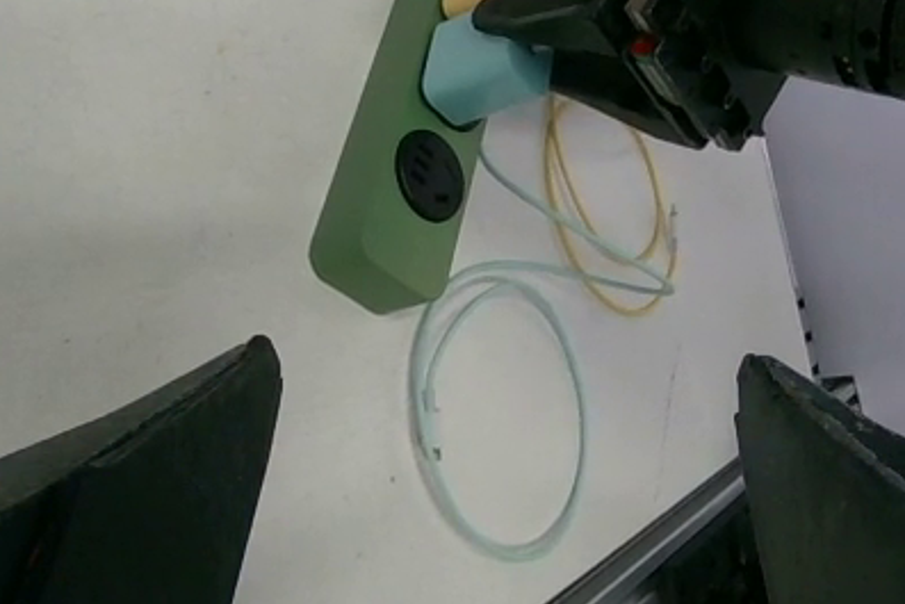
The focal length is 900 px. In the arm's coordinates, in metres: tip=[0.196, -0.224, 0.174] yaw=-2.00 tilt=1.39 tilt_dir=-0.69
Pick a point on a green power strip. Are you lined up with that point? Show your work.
Green power strip: at (386, 235)
Spot straight below the gripper: (31, 452)
Error right in the image: about 0.092 m
Error up in the image: about 0.089 m
Image right, in the arm's axes = (cos(yaw), sin(yaw)) = (cos(-2.00), sin(-2.00)) = (-0.416, -0.909)
Image up, in the arm's axes = (-sin(yaw), cos(yaw)) = (0.909, -0.416)
Move = error right * image right + error up * image up = 0.092 * (-0.416, -0.909) + 0.089 * (0.909, -0.416) = (0.043, -0.121) m
New position = tip + move = (0.196, -0.224) + (0.043, -0.121) = (0.239, -0.345) m
Length of the move = sqrt(0.043^2 + (-0.121)^2) = 0.128 m
Lined up (within 0.02 m)? 0.128 >= 0.02, so no
